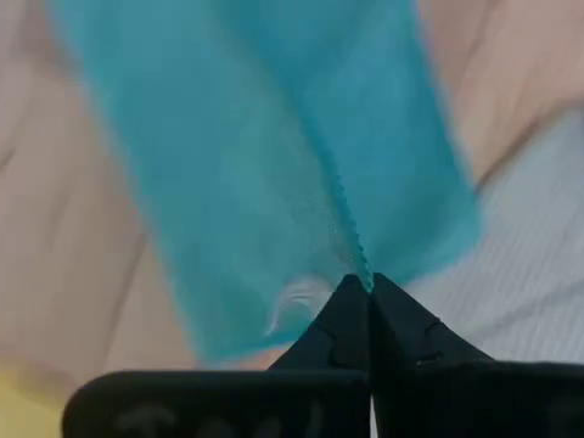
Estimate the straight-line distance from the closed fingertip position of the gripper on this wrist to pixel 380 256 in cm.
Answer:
9.6

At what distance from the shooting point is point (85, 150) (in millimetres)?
201

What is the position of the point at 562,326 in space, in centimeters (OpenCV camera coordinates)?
(14.9, 5.9, 20.5)

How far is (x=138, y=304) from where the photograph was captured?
0.209m

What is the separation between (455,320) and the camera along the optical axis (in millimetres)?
205

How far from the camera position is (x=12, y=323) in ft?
0.691

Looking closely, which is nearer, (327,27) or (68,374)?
(327,27)

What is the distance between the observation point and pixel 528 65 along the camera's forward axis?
193mm

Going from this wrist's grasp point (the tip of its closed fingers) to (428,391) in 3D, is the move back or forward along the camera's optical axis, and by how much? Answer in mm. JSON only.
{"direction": "back", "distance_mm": 53}

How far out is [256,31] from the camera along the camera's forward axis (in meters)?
0.193

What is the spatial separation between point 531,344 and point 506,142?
111 mm

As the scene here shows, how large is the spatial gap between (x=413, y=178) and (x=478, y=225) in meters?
0.043

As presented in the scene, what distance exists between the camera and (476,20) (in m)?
0.191

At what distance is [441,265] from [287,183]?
90 mm

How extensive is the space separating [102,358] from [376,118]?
7.41 inches

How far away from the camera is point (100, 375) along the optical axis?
217 mm

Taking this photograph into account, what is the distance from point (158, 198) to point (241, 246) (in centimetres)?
4.8

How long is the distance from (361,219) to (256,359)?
0.093 meters

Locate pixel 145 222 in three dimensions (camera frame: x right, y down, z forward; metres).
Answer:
(-0.073, 0.002, 0.204)

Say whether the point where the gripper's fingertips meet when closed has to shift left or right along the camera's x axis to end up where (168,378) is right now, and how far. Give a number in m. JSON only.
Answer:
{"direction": "left", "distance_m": 0.029}

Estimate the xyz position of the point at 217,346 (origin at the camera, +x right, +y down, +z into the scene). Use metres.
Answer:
(-0.039, 0.067, 0.210)

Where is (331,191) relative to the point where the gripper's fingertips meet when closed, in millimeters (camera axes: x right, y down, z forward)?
(2, -33, 90)

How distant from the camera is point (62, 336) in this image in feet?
0.693
